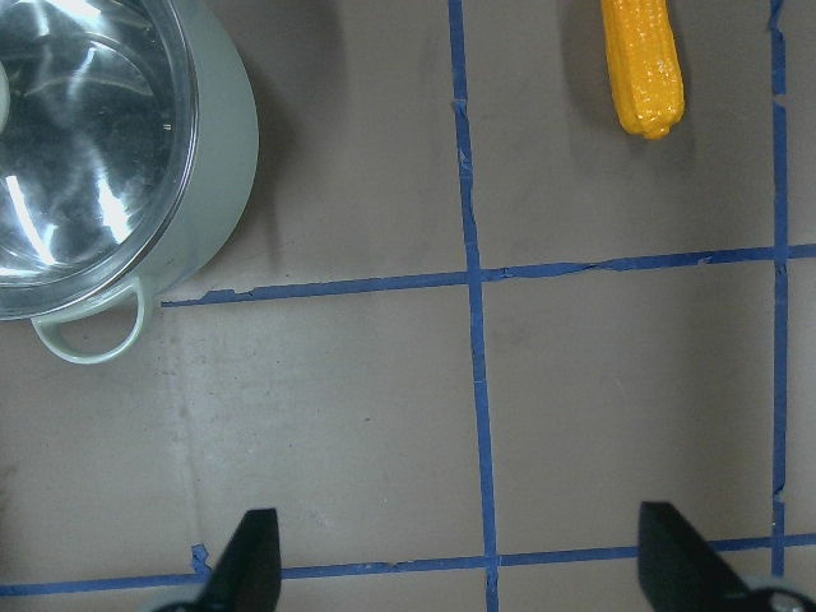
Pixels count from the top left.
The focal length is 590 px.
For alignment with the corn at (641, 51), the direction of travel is right.
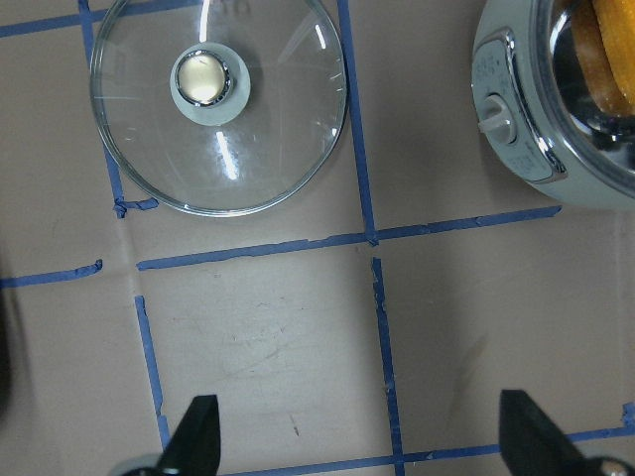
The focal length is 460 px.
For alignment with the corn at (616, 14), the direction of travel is right.
